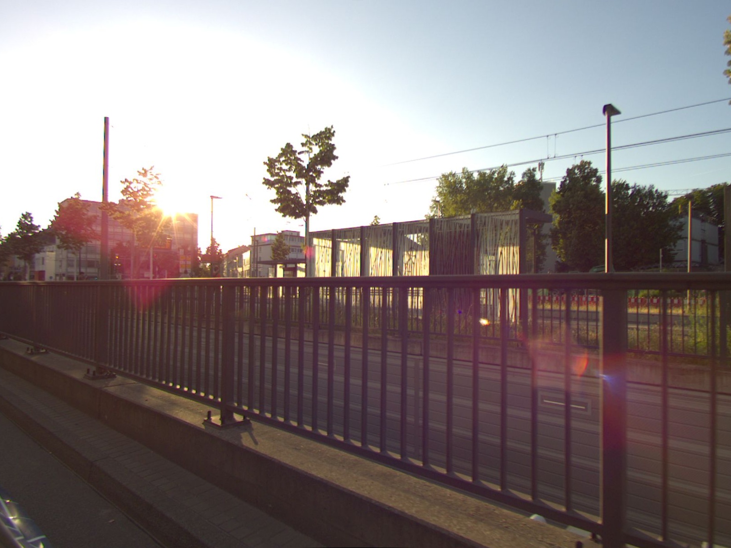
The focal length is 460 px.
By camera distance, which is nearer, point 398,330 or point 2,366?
point 2,366

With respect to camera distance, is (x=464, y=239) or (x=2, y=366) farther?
(x=464, y=239)

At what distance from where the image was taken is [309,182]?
41.2ft

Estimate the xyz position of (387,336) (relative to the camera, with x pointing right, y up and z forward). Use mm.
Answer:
(442, -1206, 9068)

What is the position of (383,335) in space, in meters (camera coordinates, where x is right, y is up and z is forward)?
(0.35, -1.20, 9.19)

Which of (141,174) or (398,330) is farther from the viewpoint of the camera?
(141,174)

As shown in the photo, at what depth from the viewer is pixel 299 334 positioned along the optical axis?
411 inches

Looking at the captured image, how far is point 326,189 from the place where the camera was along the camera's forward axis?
12823 millimetres

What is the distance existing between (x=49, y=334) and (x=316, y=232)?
30.7 ft

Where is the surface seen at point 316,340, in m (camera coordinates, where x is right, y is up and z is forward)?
(-1.09, -1.45, 10.14)

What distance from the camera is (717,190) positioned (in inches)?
2763

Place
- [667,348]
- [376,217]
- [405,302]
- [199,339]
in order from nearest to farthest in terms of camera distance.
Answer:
1. [667,348]
2. [405,302]
3. [199,339]
4. [376,217]

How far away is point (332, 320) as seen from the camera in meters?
10.2

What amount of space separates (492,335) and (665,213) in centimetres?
5408

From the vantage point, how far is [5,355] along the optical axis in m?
6.78

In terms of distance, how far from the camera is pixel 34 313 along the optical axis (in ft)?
21.3

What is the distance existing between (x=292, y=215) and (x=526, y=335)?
291 inches

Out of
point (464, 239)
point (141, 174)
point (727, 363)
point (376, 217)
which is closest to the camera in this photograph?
point (727, 363)

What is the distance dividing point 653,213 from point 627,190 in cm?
501

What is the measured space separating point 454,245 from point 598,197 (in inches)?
2281

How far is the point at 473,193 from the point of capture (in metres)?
68.2

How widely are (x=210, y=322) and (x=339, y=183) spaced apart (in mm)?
5348

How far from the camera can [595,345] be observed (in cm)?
653
